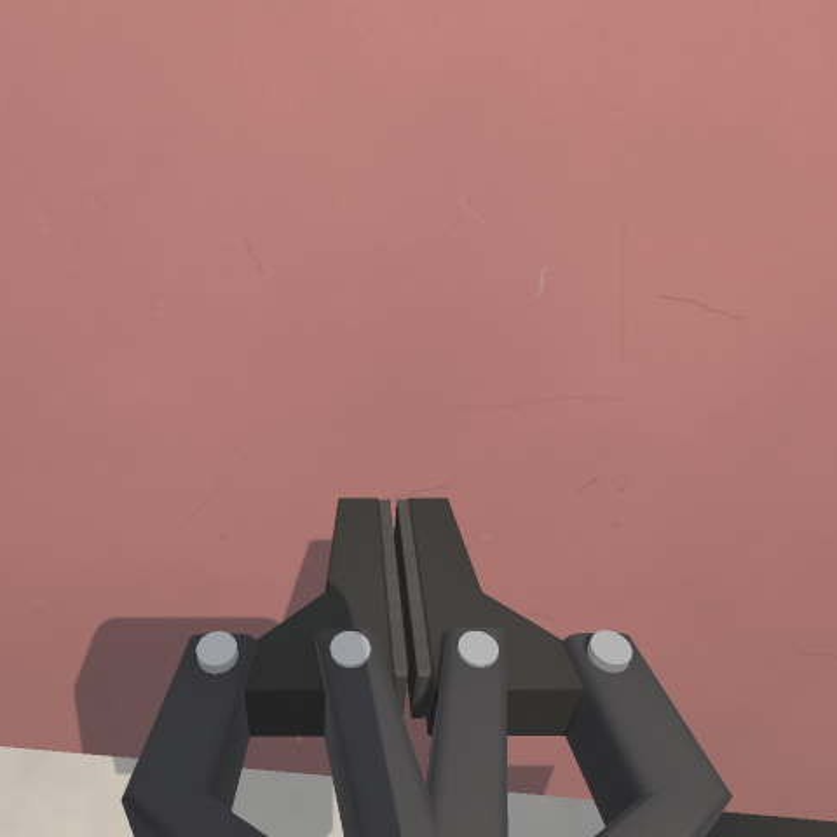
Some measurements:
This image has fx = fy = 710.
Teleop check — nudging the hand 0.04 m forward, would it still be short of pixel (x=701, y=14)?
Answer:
No
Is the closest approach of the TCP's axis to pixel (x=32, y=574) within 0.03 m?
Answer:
No
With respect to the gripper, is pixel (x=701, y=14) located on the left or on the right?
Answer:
right
